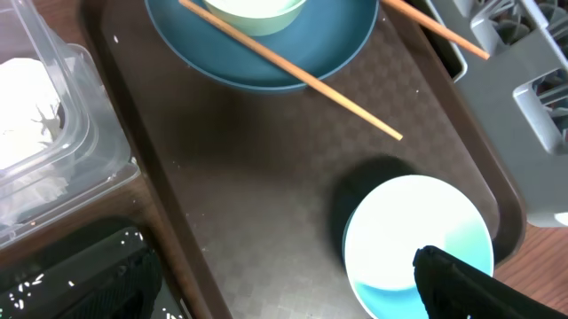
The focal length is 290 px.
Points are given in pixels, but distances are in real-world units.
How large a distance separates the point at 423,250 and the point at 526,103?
0.229 meters

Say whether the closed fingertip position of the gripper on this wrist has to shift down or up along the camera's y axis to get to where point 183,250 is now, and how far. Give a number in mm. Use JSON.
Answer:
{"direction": "down", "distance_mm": 43}

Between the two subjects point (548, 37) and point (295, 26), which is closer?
point (548, 37)

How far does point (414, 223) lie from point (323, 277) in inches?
3.93

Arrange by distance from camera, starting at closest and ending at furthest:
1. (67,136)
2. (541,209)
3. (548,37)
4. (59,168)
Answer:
(67,136), (59,168), (548,37), (541,209)

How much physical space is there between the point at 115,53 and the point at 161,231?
0.174 metres

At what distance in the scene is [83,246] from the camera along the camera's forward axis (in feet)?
0.775

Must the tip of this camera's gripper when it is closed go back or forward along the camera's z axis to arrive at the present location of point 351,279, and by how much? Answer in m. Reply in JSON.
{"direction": "forward", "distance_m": 0.133}

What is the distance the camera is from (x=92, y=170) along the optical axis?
8.69 inches

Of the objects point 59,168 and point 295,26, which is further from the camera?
point 295,26

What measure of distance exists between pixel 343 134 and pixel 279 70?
8.8cm

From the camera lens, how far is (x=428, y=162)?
285 mm

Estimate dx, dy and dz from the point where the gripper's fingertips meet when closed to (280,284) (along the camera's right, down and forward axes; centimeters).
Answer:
(-0.4, 7.5, 15.4)

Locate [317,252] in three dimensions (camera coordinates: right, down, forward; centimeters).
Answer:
(2.8, 8.2, 25.8)

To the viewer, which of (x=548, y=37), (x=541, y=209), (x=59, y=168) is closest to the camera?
(x=59, y=168)

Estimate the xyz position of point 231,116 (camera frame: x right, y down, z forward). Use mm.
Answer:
(-51, -41, 272)

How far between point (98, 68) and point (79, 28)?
0.051 metres

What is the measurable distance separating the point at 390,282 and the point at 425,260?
19.5 centimetres

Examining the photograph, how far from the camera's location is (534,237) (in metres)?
0.284

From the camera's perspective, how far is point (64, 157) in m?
0.169

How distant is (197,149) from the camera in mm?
263

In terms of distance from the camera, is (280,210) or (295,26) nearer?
(280,210)

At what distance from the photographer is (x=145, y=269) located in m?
0.087

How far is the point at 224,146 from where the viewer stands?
0.266 meters

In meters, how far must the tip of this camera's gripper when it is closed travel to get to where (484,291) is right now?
0.055

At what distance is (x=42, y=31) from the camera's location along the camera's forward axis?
163 mm

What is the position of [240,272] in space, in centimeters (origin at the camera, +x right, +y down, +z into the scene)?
(-3.9, 9.7, 24.8)
